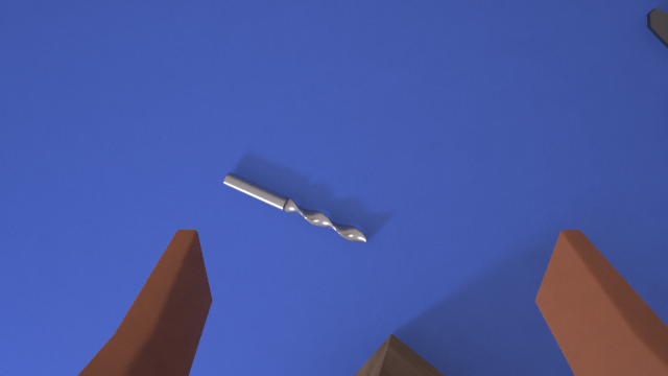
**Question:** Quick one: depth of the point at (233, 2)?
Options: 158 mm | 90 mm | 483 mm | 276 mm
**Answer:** 158 mm

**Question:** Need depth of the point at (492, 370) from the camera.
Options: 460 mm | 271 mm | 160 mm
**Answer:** 160 mm

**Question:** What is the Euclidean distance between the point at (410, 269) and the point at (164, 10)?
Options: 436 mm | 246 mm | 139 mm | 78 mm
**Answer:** 139 mm

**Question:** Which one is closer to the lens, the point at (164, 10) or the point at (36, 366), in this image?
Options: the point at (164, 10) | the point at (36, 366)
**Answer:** the point at (164, 10)

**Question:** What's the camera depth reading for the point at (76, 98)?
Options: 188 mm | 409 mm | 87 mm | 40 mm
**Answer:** 188 mm

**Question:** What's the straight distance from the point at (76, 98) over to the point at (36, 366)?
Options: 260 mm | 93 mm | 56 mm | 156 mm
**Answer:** 156 mm

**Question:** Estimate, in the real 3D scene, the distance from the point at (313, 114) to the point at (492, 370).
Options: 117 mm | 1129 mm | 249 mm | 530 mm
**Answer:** 117 mm

